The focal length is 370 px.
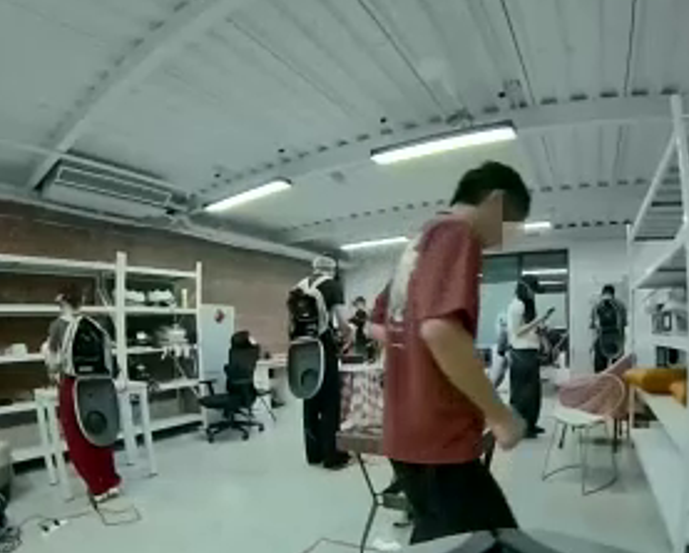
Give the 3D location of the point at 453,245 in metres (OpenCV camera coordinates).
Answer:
(0.235, -0.074, 0.811)

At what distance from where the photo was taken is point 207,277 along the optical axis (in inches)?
214.85

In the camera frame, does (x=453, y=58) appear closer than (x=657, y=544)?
No

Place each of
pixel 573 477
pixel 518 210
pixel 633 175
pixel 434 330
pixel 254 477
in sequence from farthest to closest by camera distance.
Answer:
pixel 633 175 → pixel 254 477 → pixel 573 477 → pixel 518 210 → pixel 434 330

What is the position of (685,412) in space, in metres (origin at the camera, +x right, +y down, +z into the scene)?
(1.678, 0.653, 1.268)

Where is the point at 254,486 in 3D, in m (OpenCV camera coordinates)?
(-0.750, 1.506, 2.633)

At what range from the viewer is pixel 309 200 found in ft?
17.45

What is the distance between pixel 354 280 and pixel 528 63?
4359 millimetres

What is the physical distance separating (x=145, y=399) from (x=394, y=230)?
3809 millimetres

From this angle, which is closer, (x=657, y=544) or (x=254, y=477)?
(x=657, y=544)

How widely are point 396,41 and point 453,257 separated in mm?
2144

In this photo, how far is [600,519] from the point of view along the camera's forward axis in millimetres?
1426

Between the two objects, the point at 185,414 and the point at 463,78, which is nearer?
the point at 463,78

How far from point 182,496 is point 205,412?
6.906 ft

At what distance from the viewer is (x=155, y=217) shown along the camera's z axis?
16.010 ft

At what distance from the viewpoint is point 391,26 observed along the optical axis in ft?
7.26

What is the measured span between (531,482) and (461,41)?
3.04 meters

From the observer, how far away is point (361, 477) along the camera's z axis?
2625mm

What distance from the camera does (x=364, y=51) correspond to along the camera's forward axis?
2.48m

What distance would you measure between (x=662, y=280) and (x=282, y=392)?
17.543 ft

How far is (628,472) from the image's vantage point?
1.88m

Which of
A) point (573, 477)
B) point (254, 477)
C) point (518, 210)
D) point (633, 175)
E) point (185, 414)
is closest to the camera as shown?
point (518, 210)

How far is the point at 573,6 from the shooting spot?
1719 mm
